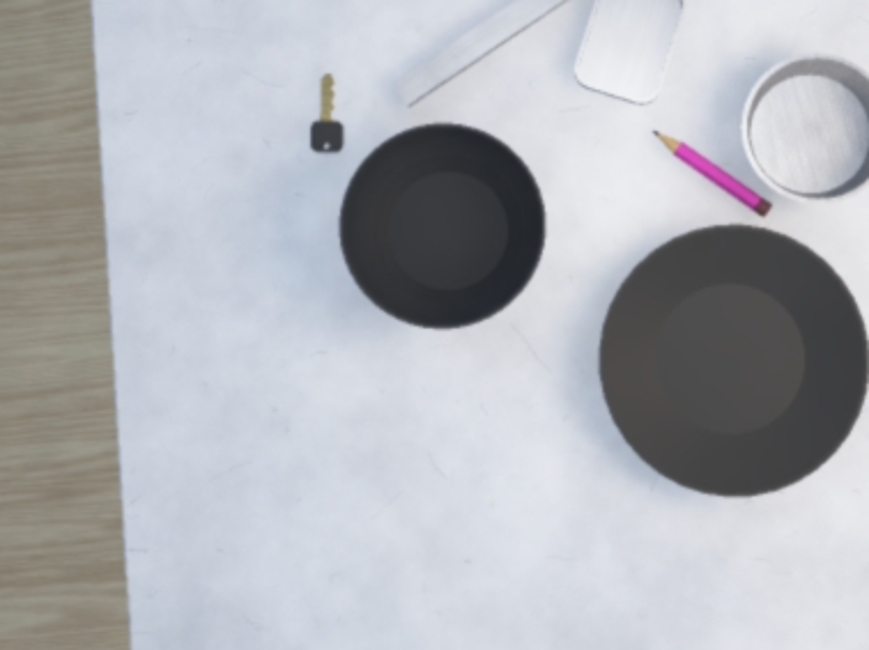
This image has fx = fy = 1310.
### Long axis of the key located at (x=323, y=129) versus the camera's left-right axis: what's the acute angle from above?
89 deg

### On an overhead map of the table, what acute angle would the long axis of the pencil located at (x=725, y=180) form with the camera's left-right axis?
36 deg

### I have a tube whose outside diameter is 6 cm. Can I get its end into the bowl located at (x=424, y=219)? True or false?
True

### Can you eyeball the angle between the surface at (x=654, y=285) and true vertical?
57 deg

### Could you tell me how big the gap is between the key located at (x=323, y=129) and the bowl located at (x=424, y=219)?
4 cm

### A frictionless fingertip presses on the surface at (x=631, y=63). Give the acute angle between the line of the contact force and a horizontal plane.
90 deg

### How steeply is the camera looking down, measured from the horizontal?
85 deg

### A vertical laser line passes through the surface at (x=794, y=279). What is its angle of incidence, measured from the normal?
32 deg

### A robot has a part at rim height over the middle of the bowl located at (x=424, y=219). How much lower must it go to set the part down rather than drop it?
4 cm

